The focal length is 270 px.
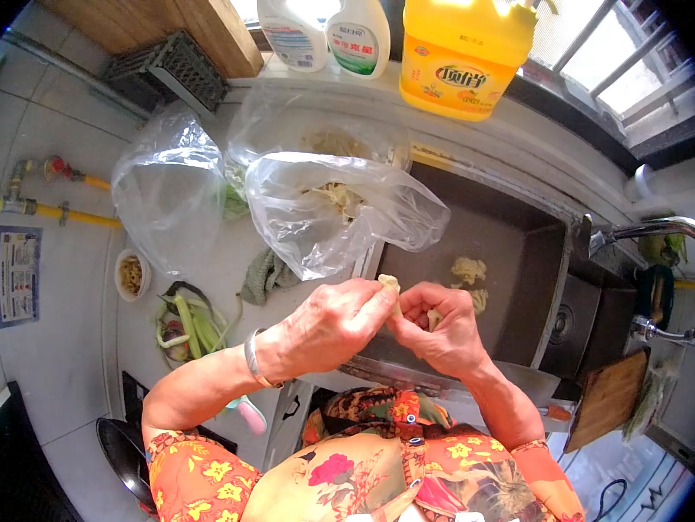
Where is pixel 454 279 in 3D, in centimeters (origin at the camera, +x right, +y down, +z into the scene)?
(24.6, 4.1, 58.2)

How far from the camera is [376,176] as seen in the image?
0.26m

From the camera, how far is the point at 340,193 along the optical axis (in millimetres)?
413

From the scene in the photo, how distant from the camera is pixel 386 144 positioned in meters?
0.46

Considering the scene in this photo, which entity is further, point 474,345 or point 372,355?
point 372,355

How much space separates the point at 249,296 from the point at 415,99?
0.44 metres

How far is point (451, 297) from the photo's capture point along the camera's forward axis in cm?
22.9

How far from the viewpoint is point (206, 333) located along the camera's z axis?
0.48 metres

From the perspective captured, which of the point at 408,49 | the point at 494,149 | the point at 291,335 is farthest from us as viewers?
the point at 494,149

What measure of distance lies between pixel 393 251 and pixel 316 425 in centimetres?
40.9

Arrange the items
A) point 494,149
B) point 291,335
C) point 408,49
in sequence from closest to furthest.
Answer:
1. point 291,335
2. point 408,49
3. point 494,149

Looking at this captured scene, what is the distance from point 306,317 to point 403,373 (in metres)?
0.30

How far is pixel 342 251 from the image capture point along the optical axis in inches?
11.92

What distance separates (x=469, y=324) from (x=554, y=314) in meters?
0.36

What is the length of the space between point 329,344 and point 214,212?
0.35 metres

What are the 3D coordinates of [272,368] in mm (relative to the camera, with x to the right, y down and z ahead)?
(-66, 93, 215)

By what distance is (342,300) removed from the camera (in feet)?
0.67

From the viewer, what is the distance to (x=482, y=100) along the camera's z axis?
0.28m

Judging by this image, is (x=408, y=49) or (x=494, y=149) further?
(x=494, y=149)

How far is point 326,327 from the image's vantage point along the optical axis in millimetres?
199

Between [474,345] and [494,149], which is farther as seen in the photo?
[494,149]

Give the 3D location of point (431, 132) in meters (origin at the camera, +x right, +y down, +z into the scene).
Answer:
(0.150, -0.229, 0.421)

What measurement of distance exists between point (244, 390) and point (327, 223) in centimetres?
22.7
